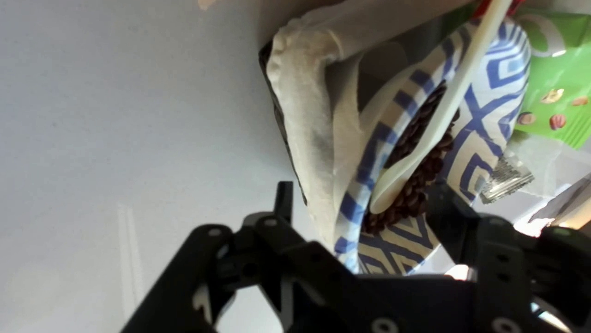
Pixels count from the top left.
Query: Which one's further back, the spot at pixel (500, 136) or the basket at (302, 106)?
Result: It would be the spot at pixel (500, 136).
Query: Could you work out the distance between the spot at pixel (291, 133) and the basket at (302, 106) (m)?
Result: That's roughly 0.026 meters.
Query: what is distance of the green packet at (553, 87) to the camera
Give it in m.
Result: The camera is 0.208 meters from the green packet at (553, 87).
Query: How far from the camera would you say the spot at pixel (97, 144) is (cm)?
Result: The camera is 20.0 centimeters from the spot at pixel (97, 144).
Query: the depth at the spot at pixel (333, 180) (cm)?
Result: Approximately 17.3 centimeters.
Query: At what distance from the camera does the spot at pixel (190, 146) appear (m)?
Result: Around 0.226 meters.
